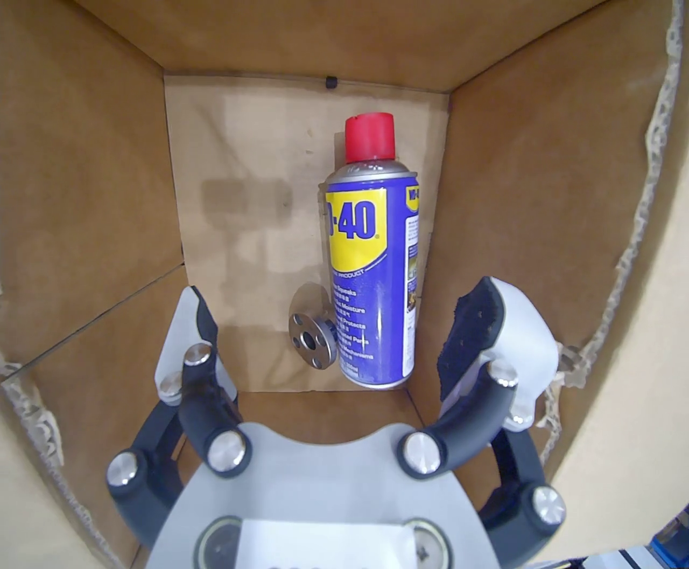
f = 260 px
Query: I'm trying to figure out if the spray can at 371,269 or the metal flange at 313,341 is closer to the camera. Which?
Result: The spray can.
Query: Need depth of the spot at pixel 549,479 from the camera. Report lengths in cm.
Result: 11.5 cm.
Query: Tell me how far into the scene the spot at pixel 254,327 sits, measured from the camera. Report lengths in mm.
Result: 246 mm.
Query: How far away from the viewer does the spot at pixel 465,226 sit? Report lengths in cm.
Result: 18.6 cm.
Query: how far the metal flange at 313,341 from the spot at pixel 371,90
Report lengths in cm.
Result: 21.1 cm.
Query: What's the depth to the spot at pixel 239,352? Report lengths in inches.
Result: 10.0 in.
